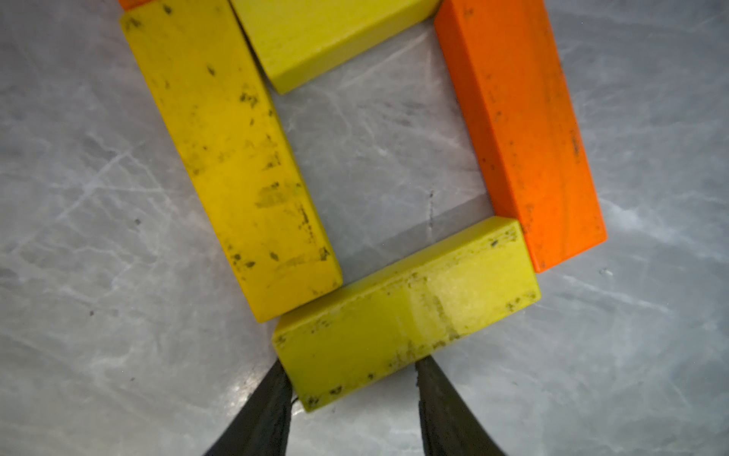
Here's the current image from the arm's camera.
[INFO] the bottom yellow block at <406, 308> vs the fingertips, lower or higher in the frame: higher
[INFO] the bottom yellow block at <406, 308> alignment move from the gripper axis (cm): 1.6 to the right, 2.7 up
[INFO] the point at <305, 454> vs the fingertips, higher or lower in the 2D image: lower
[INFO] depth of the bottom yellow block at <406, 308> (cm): 8.4
